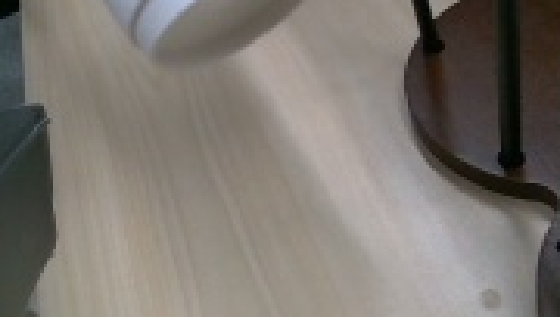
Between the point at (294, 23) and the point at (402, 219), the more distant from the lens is the point at (294, 23).
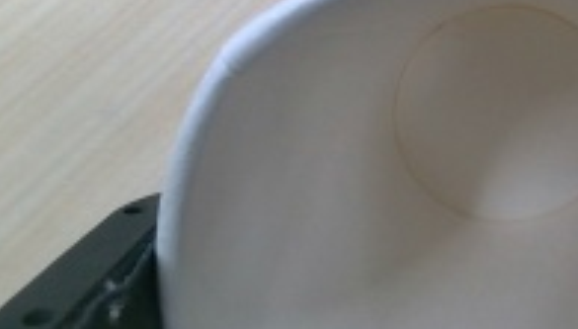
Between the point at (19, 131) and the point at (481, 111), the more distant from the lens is the point at (19, 131).
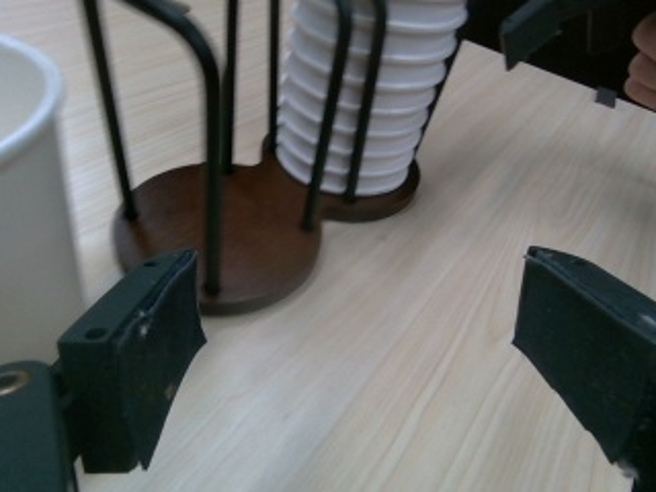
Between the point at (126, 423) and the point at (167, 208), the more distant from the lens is the point at (167, 208).
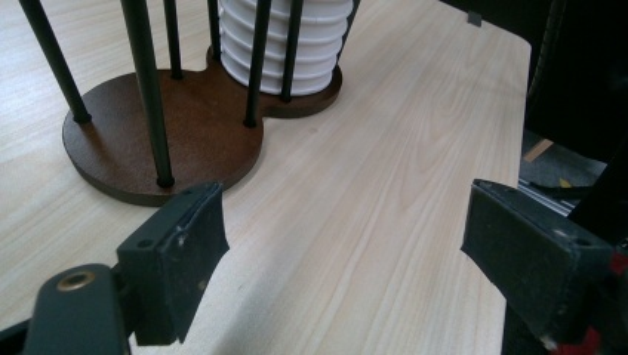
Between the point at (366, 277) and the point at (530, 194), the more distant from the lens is the point at (530, 194).
